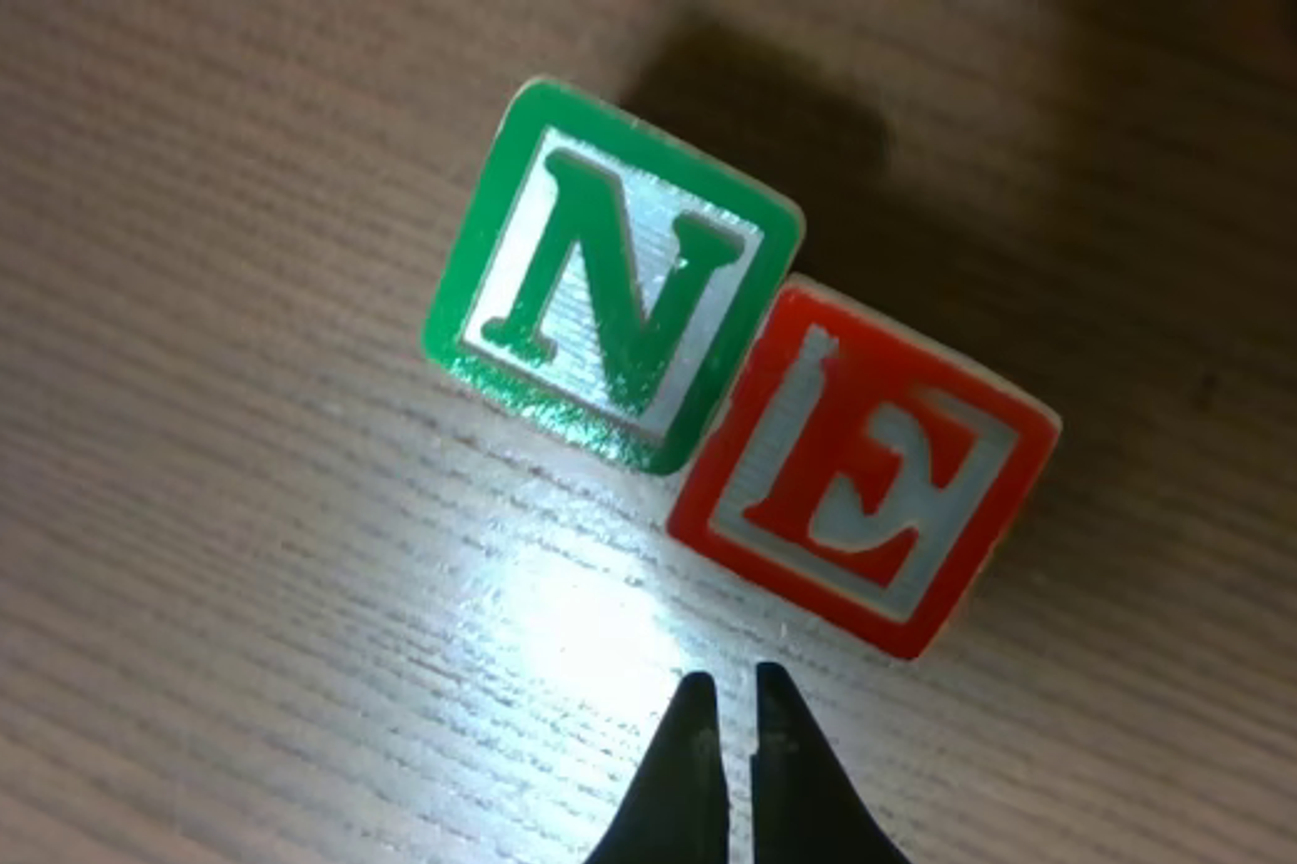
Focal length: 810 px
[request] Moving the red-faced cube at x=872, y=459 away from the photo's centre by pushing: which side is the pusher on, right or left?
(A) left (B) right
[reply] (A) left
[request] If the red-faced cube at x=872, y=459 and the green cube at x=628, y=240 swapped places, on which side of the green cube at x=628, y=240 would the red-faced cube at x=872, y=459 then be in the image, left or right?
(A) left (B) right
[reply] (A) left
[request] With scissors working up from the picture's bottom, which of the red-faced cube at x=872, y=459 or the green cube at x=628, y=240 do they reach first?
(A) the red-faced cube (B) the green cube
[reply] (A) the red-faced cube
